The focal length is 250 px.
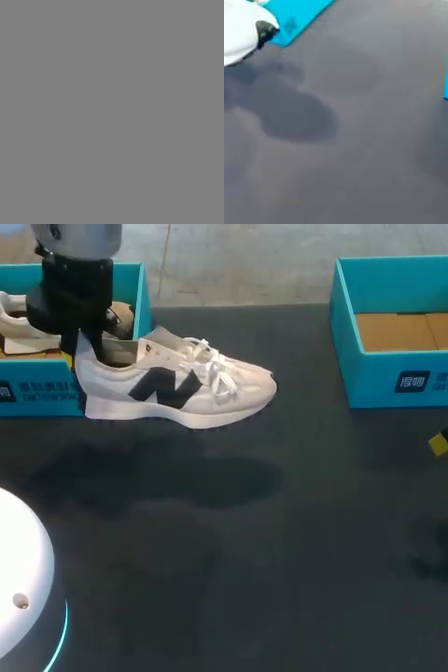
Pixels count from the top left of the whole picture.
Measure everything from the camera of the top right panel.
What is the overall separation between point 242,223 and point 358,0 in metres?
0.644

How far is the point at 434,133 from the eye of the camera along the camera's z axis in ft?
1.294

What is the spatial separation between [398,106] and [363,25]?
26.7 cm

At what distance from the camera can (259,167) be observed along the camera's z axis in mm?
448

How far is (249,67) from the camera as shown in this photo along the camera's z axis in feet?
2.067

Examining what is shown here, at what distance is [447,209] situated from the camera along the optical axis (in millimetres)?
321

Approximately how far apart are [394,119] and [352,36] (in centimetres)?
25.7

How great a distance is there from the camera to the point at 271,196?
1.339 feet

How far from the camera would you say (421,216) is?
32.7 cm

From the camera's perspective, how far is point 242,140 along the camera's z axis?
1.630ft

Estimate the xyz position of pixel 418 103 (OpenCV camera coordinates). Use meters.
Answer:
(0.150, -0.019, 0.435)

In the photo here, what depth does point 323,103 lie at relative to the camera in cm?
49.0

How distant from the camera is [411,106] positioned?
1.426 ft

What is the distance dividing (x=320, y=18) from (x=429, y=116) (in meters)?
0.424

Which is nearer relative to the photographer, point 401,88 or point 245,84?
point 401,88

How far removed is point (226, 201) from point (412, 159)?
357 mm

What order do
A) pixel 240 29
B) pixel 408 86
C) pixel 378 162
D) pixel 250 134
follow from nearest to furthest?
1. pixel 240 29
2. pixel 378 162
3. pixel 408 86
4. pixel 250 134

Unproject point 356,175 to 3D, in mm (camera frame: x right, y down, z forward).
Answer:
(34, 103, 391)

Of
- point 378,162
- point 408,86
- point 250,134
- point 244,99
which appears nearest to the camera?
point 378,162

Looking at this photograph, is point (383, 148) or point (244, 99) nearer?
point (383, 148)

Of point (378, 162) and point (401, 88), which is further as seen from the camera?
point (401, 88)

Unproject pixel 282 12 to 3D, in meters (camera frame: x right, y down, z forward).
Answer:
(-0.129, -0.252, 0.568)

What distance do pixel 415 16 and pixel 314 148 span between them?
415mm
